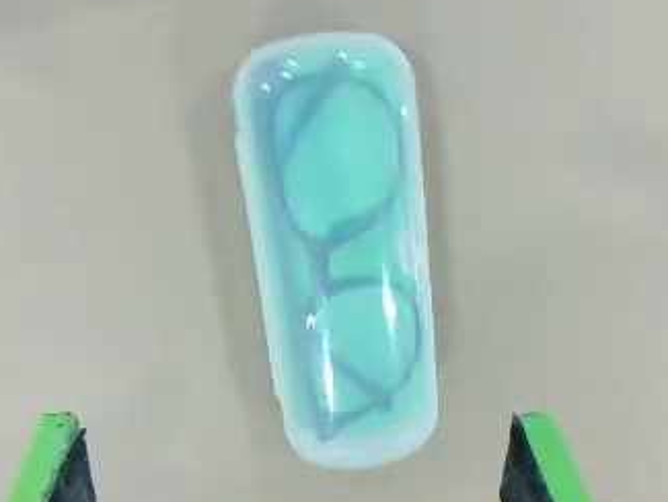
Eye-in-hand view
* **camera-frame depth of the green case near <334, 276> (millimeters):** 262
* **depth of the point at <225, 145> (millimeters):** 265
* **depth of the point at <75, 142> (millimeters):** 260
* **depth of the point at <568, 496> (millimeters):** 110
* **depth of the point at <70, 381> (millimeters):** 292
